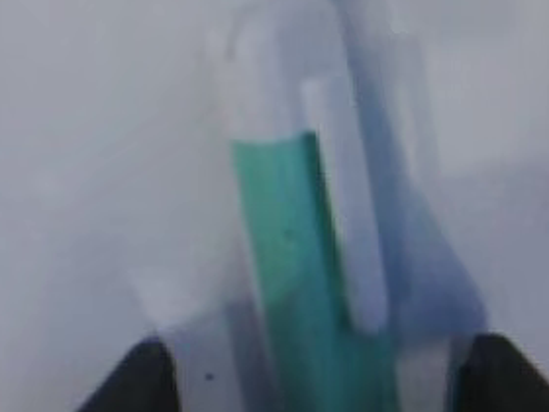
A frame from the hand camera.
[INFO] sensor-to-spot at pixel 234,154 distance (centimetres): 9.9
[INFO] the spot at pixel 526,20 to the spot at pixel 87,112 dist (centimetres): 4.9
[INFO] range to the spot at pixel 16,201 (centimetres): 11.1
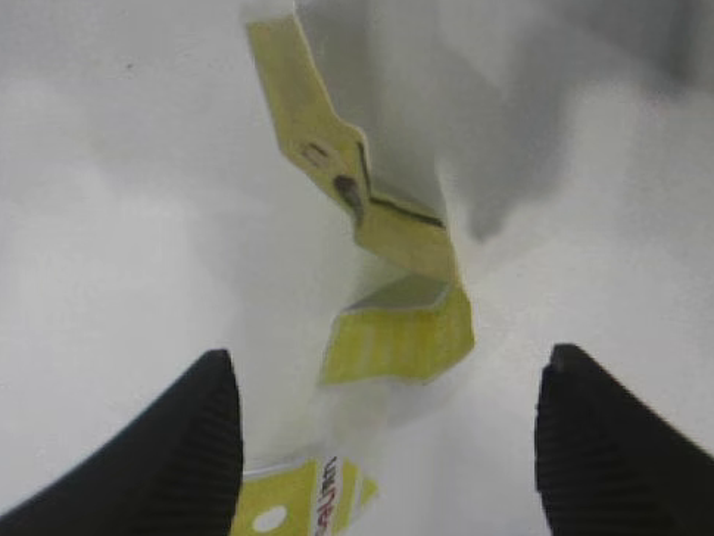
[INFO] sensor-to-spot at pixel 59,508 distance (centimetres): 7.8
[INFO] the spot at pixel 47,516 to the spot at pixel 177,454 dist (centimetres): 1.7
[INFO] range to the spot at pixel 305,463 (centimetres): 18.5
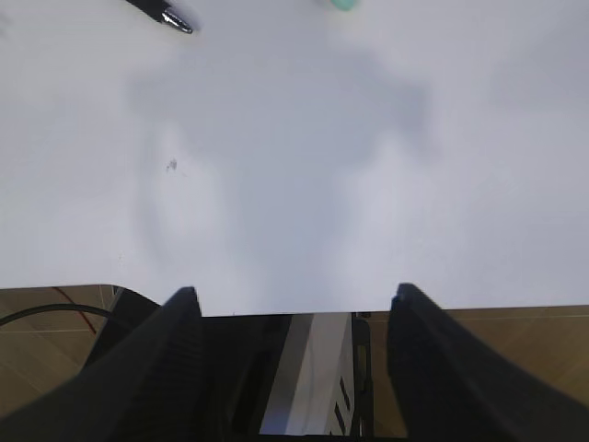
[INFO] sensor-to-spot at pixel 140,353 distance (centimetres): 8.5
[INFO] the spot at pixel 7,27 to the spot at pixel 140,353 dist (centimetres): 26.2
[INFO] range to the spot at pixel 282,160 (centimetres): 25.7
